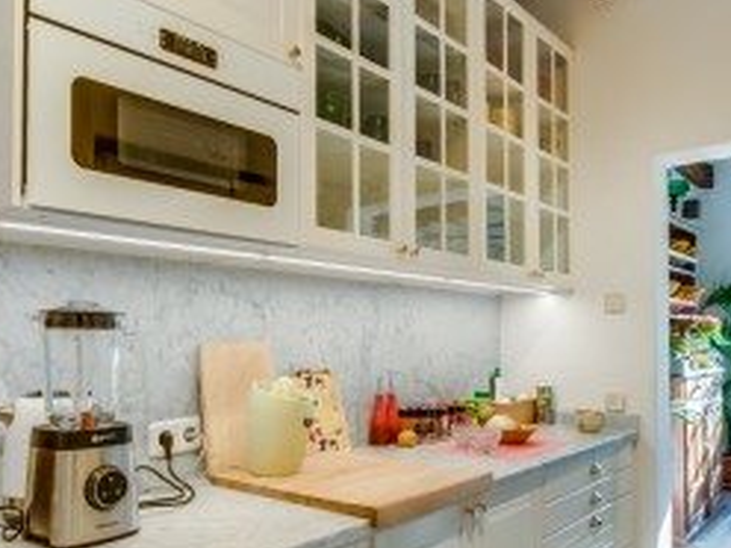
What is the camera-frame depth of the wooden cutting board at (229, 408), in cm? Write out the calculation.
Edge pixels: (234, 341), (238, 470)
True size across the view ≈ 34.3 cm
Size in pixels = √((238 − 234)² + (470 − 341)²) = 129 px
Focal length ≈ 690 px
Distance = focal length × true size ÷ size in pixels = 690 × 34.3 ÷ 129 = 183.5 cm
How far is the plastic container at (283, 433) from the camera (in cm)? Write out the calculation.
Edge pixels: (281, 376), (277, 477)
True size across the view ≈ 25.4 cm
Size in pixels = √((281 − 277)² + (477 − 376)²) = 101 px
Distance = focal length × true size ÷ size in pixels = 690 × 25.4 ÷ 101 = 173.5 cm
